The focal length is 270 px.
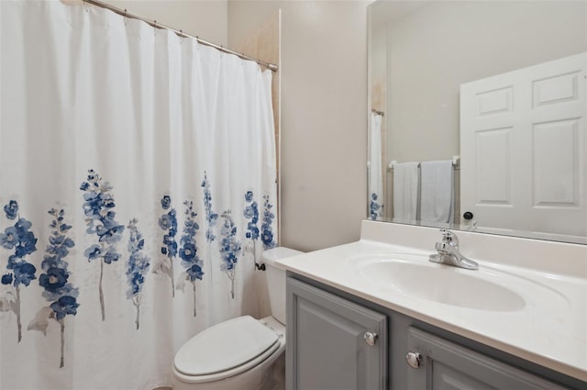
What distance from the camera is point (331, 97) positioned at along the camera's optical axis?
1.38 metres

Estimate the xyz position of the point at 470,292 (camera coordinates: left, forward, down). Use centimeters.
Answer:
(-53, 81, 29)

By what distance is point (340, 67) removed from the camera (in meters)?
1.32

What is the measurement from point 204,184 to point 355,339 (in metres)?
1.05

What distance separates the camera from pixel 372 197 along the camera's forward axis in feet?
4.01

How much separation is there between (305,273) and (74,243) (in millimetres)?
966

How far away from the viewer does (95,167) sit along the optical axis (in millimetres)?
1138

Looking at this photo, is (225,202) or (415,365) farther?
(225,202)

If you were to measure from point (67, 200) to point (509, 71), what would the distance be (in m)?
1.68

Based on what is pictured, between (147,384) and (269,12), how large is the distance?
2225 mm

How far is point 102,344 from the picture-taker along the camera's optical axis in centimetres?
115

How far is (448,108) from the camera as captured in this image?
1.02 metres

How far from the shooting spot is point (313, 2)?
144 centimetres

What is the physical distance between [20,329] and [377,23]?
1.90m

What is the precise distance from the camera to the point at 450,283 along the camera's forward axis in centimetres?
85

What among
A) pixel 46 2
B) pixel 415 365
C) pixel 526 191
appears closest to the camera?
pixel 415 365

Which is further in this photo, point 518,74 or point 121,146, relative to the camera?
point 121,146

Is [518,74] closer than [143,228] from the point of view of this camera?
Yes

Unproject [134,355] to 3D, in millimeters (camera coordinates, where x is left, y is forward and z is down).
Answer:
(732, 1232, 738)

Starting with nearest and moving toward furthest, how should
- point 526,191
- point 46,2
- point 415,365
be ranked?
point 415,365, point 526,191, point 46,2

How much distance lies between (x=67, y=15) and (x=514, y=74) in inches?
65.6

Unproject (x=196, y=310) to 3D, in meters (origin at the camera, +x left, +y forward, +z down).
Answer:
(0.51, 1.40, 0.61)

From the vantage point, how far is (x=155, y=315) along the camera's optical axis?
130cm
